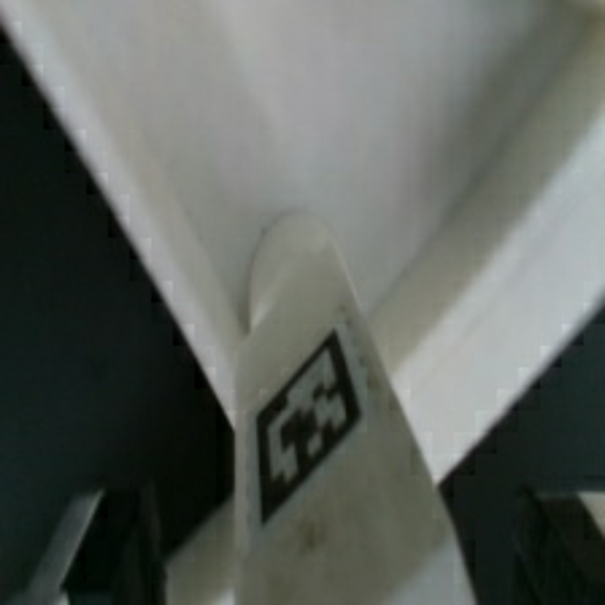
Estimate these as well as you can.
The distance from the camera to the spot at pixel (584, 58) is 13.8 centimeters.
For the spot at pixel (533, 330) versus the spot at pixel (109, 463), closer to the camera is the spot at pixel (533, 330).
The estimated depth of the spot at pixel (60, 322) from the camera is 13.8 centimeters.
The camera sees the spot at pixel (266, 325) at a depth of 9.4 centimeters.
The camera sees the spot at pixel (284, 36) at a depth of 12.8 centimeters.
As far as I can tell, the spot at pixel (514, 463) is 17.3 centimeters from the camera.
The straight-line distance between the spot at pixel (266, 325) and the spot at pixel (109, 463) is 8.8 centimeters.
